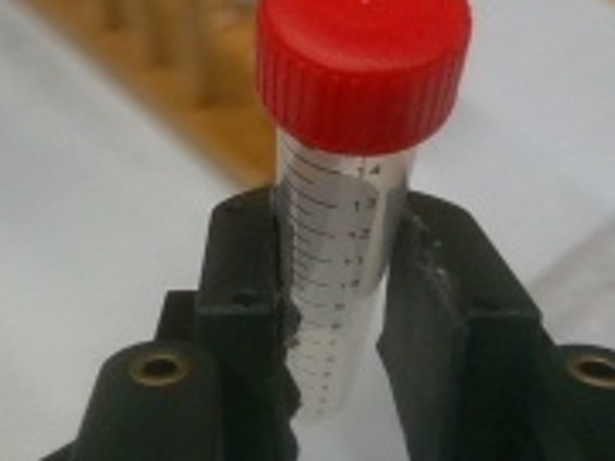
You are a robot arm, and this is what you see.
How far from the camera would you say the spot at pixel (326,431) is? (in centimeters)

Depth: 22.6 centimeters.

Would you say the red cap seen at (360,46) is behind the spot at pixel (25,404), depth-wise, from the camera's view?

no

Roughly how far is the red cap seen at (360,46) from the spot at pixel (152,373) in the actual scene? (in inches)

About 1.4 inches apart.

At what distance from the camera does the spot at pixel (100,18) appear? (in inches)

Its depth is about 11.6 inches.

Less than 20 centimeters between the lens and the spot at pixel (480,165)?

no

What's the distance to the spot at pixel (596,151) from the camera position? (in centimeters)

30.2 centimeters from the camera.

